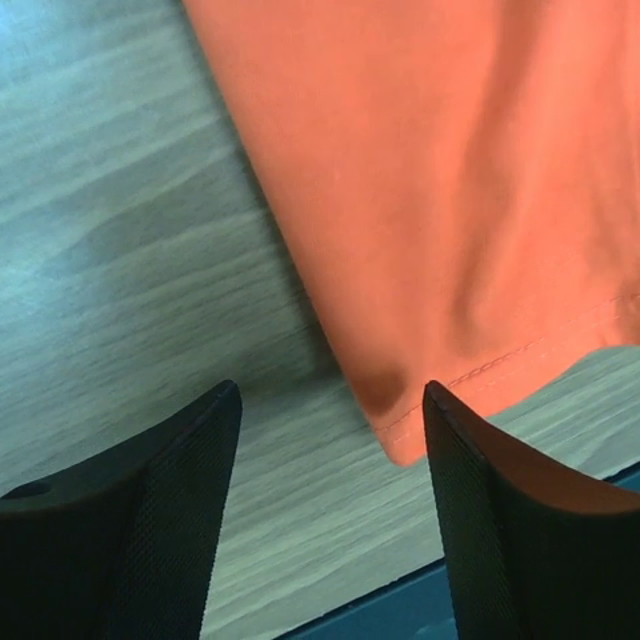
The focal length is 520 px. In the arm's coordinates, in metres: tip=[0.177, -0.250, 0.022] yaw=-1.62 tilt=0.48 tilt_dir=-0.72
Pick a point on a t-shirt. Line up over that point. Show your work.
T-shirt: pixel (499, 179)
Going straight down, the gripper lands at: (317, 370)
Error right in the image ≈ 0.049 m
Error up in the image ≈ 0.056 m
Image right, in the arm's axes = (cos(yaw), sin(yaw)) = (cos(-1.62), sin(-1.62)) = (-0.049, -0.999)
Image up, in the arm's axes = (-sin(yaw), cos(yaw)) = (0.999, -0.049)
Move = error right · image right + error up · image up = 0.049 · (-0.049, -0.999) + 0.056 · (0.999, -0.049) = (0.054, -0.052) m
Target = tip + move = (0.177, -0.250) + (0.054, -0.052) = (0.231, -0.302) m
Length of the move = √(0.054² + (-0.052)²) = 0.075 m
Lined up to begin with (within 0.02 m)? 0.075 ≥ 0.02, so no
